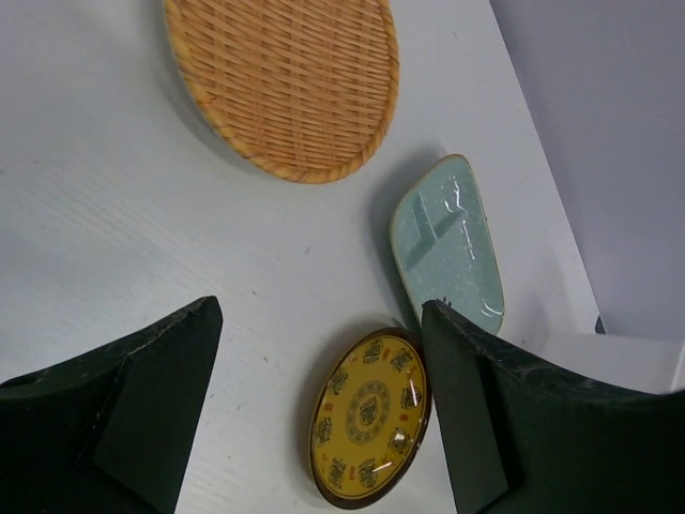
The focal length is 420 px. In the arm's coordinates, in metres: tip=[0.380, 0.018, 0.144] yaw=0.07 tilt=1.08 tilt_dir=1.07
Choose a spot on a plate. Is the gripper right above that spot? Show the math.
Plate: at (371, 414)
Spot straight below the gripper: (170, 282)
Gap right in the picture ≈ 0.174 m
Gap up in the picture ≈ -0.129 m
Picture right, in the arm's axes = (cos(yaw), sin(yaw)) = (cos(0.07), sin(0.07)) = (0.998, 0.070)
Picture up, in the arm's axes = (-sin(yaw), cos(yaw)) = (-0.070, 0.998)
Move = gap right × picture right + gap up × picture up = 0.174 × (0.998, 0.070) + (-0.129) × (-0.070, 0.998) = (0.183, -0.117) m
Goal = tip + move = (0.380, 0.018) + (0.183, -0.117) = (0.563, -0.099) m
Length of the move = √(0.183² + (-0.117)²) = 0.217 m
Lined up (within 0.02 m)? 0.217 ≥ 0.02, so no
